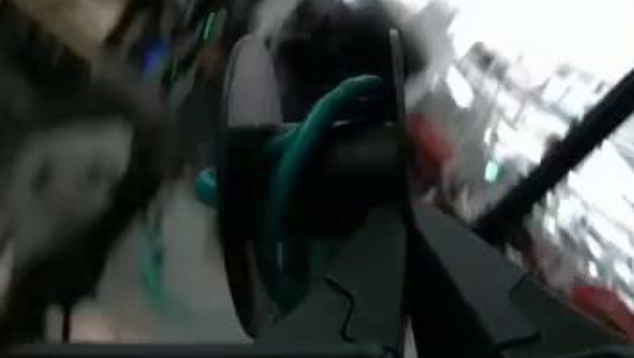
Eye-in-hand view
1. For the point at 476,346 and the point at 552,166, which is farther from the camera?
In this photo, of the point at 476,346 and the point at 552,166, the more distant one is the point at 552,166.
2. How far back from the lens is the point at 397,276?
The estimated depth of the point at 397,276 from the camera is 7.4 cm.
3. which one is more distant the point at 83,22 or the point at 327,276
Comparing how far the point at 83,22 and the point at 327,276 are from the camera, the farther is the point at 83,22.
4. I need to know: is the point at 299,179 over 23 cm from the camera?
No
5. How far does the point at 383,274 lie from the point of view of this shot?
In this image, the depth of the point at 383,274 is roughly 7.5 cm.
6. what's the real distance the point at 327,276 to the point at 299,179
Measured point to point, the point at 327,276 and the point at 299,179 are 5.1 cm apart.
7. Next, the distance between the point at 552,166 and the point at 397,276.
The direct distance between the point at 552,166 and the point at 397,276 works out to 73.4 cm.
